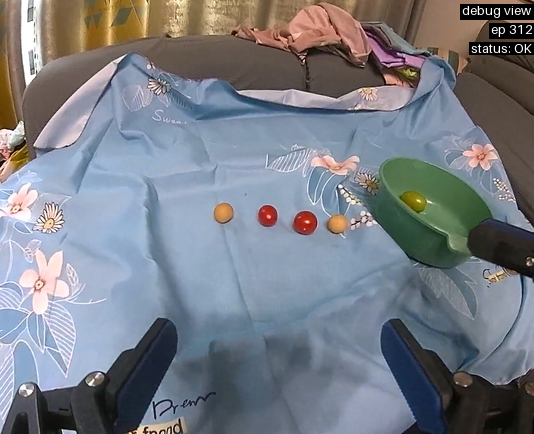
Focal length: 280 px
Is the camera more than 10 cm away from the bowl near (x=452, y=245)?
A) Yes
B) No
A)
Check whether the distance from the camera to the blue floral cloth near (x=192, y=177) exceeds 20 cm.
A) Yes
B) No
A)
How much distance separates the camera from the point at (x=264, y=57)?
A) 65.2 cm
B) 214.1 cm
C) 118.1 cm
A)
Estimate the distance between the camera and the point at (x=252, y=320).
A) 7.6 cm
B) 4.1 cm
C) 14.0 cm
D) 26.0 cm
D)
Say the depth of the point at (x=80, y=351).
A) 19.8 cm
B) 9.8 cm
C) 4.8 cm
A)
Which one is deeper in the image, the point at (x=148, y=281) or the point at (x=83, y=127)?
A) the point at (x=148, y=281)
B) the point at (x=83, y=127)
B)
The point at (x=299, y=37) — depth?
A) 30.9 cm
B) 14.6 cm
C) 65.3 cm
C)
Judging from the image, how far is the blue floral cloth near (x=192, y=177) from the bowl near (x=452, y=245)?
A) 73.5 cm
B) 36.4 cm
B)
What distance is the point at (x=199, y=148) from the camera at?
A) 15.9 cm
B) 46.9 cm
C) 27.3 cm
B)
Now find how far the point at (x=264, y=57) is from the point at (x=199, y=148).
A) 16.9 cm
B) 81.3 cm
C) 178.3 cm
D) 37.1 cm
D)
